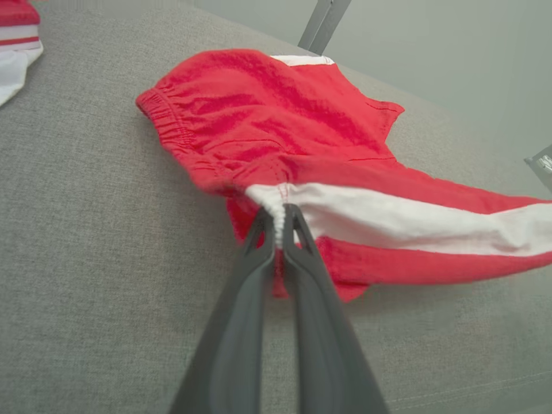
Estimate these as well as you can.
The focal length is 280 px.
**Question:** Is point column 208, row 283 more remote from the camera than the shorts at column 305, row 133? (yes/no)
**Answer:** no

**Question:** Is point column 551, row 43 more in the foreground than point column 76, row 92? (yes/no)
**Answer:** no

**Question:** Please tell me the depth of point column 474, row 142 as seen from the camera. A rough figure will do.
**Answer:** 0.49 metres

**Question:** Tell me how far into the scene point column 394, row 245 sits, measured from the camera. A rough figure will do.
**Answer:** 0.14 metres

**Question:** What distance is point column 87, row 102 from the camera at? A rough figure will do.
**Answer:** 0.20 metres

